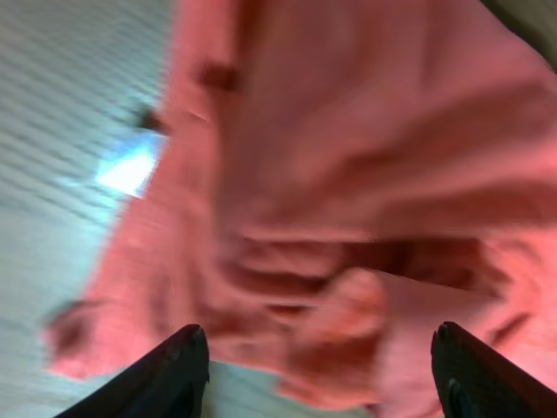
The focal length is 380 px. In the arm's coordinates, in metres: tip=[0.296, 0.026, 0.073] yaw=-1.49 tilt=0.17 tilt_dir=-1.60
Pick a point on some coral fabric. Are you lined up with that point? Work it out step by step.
Coral fabric: pixel (404, 186)
Where the gripper would land: (291, 222)
Error right in the picture ≈ 0.045 m
Error up in the picture ≈ 0.013 m
Picture right, in the arm's axes = (cos(yaw), sin(yaw)) = (cos(-1.49), sin(-1.49)) = (0.081, -0.997)
Picture up, in the arm's axes = (-sin(yaw), cos(yaw)) = (0.997, 0.081)
Move = error right · picture right + error up · picture up = 0.045 · (0.081, -0.997) + 0.013 · (0.997, 0.081) = (0.017, -0.044) m
Goal = tip + move = (0.296, 0.026) + (0.017, -0.044) = (0.313, -0.018) m
Length of the move = √(0.017² + (-0.044)²) = 0.047 m
Lined up (within 0.02 m)? 0.047 ≥ 0.02, so no
